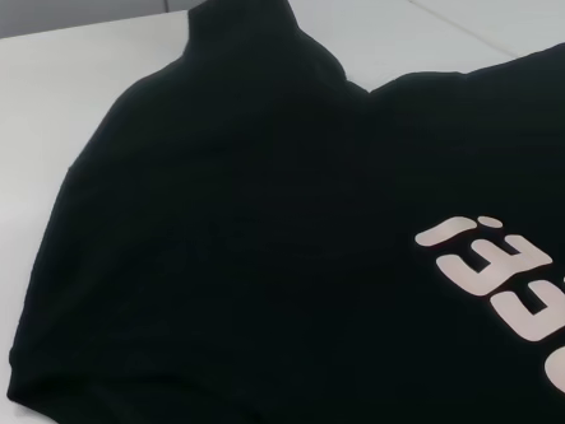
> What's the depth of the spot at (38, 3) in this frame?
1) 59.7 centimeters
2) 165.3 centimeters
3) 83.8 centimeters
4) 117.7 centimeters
3
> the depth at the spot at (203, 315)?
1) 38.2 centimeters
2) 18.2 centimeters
1
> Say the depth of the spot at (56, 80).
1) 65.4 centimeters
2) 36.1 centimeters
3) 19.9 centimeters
1
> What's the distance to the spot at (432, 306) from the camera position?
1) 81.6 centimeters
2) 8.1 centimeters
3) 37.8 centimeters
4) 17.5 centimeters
3
